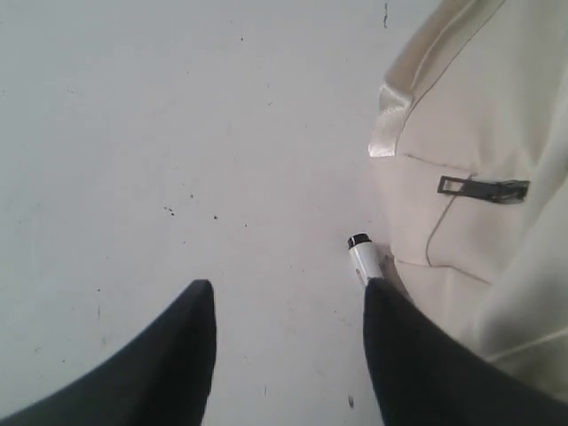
Prompt: Test item: indicate whether the white marker located at 361,260 is located left or right of the gripper. Answer in a sentence.
Response: For alignment with the white marker located at 361,260, the direction of travel is right.

Prompt: Tell me the along-axis distance from the gripper's tips to the white marker located at 361,260. Answer in a sentence.
Response: To be level with the white marker located at 361,260, the gripper must still advance 10.5 cm.

